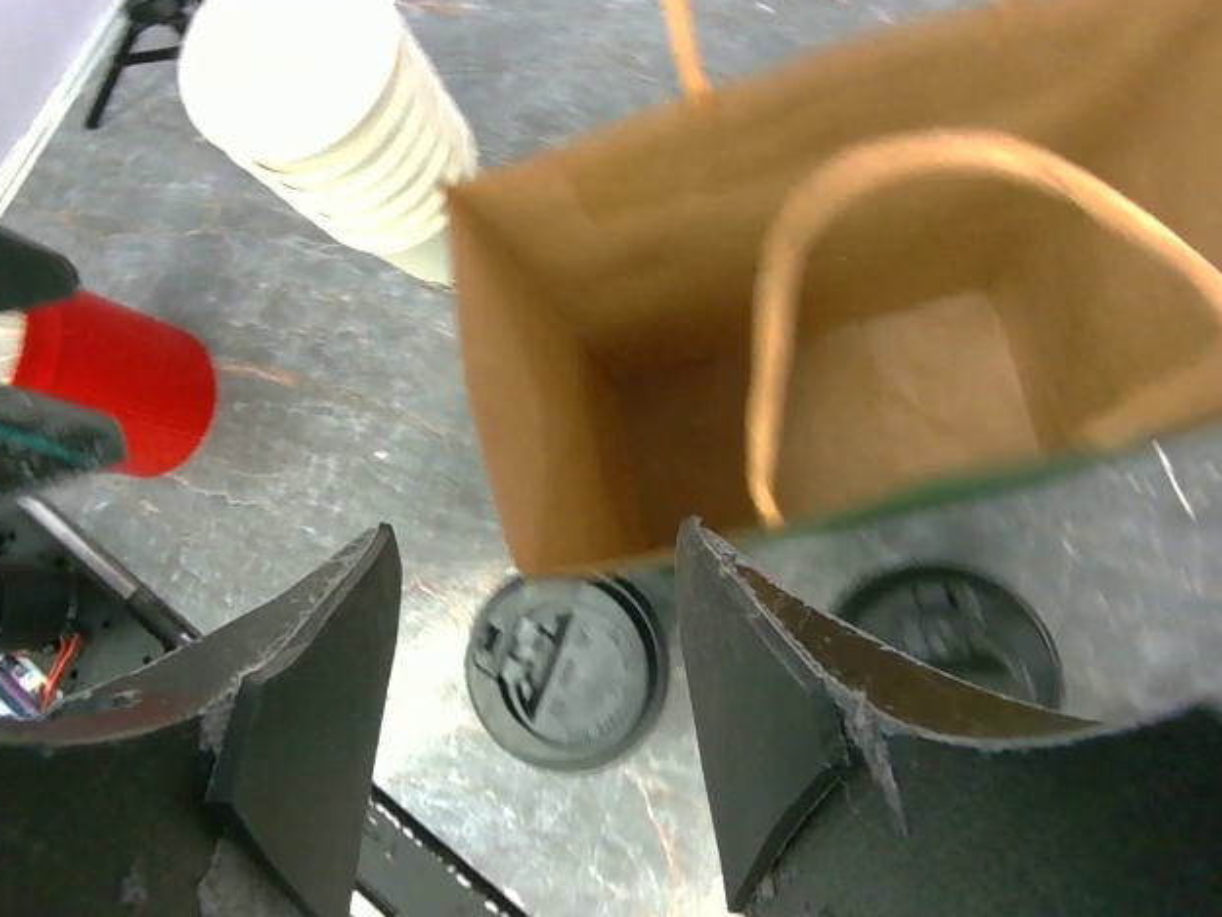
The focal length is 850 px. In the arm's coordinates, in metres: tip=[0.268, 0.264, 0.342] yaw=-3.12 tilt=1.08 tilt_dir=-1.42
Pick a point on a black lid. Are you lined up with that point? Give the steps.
Black lid: pixel (569, 661)
Where the gripper would land if lowered vertically: (691, 584)
Offset right in the picture ≈ -0.043 m
Offset up in the picture ≈ -0.034 m
Picture right, in the arm's axes = (cos(yaw), sin(yaw)) = (cos(-3.12), sin(-3.12)) = (-1.000, -0.022)
Picture up, in the arm's axes = (-sin(yaw), cos(yaw)) = (0.022, -1.000)
Move = offset right · picture right + offset up · picture up = -0.043 · (-1.000, -0.022) + (-0.034) · (0.022, -1.000) = (0.042, 0.035) m
Target = tip + move = (0.268, 0.264) + (0.042, 0.035) = (0.310, 0.299) m
Distance to move = √(0.042² + 0.035²) = 0.055 m
Lined up (within 0.02 m)? 0.055 ≥ 0.02, so no
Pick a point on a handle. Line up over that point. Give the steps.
Handle: pixel (892, 159)
Where the gripper would land if lowered vertically: (691, 584)
Offset right in the picture ≈ 0.087 m
Offset up in the picture ≈ 0.135 m
Picture right, in the arm's axes = (cos(yaw), sin(yaw)) = (cos(-3.12), sin(-3.12)) = (-1.000, -0.022)
Picture up, in the arm's axes = (-sin(yaw), cos(yaw)) = (0.022, -1.000)
Move = offset right · picture right + offset up · picture up = 0.087 · (-1.000, -0.022) + 0.135 · (0.022, -1.000) = (-0.084, -0.137) m
Target = tip + move = (0.268, 0.264) + (-0.084, -0.137) = (0.184, 0.127) m
Distance to move = √((-0.084)² + (-0.137)²) = 0.161 m
Lined up to begin with (within 0.02 m)? 0.161 ≥ 0.02, so no
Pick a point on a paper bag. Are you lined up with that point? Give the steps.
Paper bag: pixel (1070, 270)
Where the gripper would land if lowered vertically: (691, 584)
Offset right in the picture ≈ 0.169 m
Offset up in the picture ≈ 0.125 m
Picture right, in the arm's axes = (cos(yaw), sin(yaw)) = (cos(-3.12), sin(-3.12)) = (-1.000, -0.022)
Picture up, in the arm's axes = (-sin(yaw), cos(yaw)) = (0.022, -1.000)
Move = offset right · picture right + offset up · picture up = 0.169 · (-1.000, -0.022) + 0.125 · (0.022, -1.000) = (-0.166, -0.129) m
Target = tip + move = (0.268, 0.264) + (-0.166, -0.129) = (0.102, 0.135) m
Distance to move = √((-0.166)² + (-0.129)²) = 0.210 m
Lined up (within 0.02 m)? 0.210 ≥ 0.02, so no
